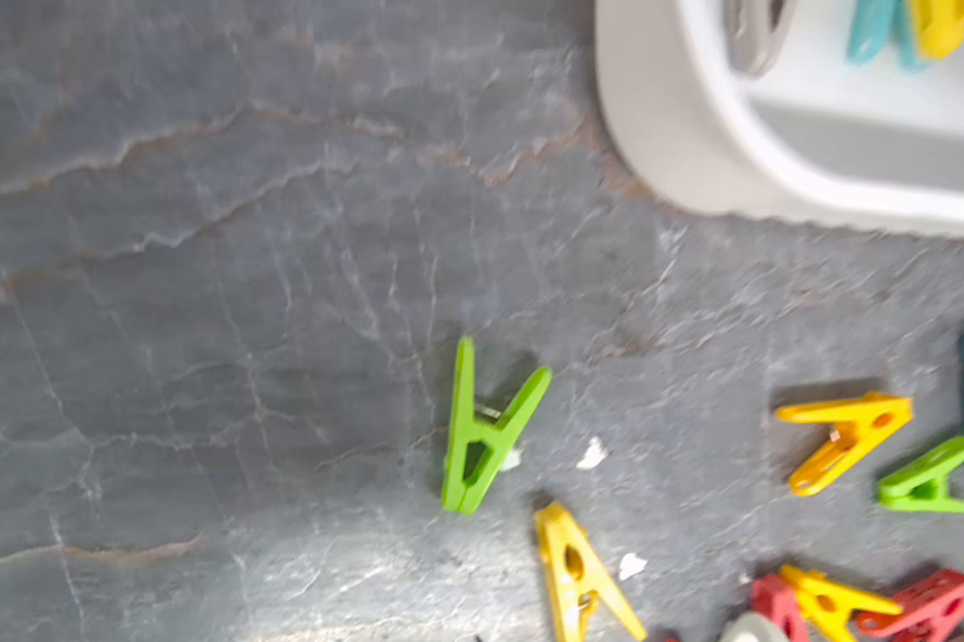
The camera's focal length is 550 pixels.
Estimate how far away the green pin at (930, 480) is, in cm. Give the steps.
Actual size ≈ 2.3 cm
Opposite edges: (930, 450), (930, 511)
Size in pixels = 511 − 450 = 61 px
Distance = focal length × actual size ÷ size in pixels = 550 × 2.3 ÷ 61 = 20.7 cm
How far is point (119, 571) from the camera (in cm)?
14.5
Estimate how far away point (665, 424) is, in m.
0.19
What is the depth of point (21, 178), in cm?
13.1
